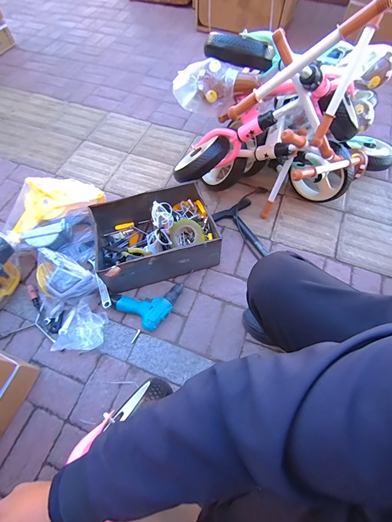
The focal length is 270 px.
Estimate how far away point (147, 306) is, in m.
0.920
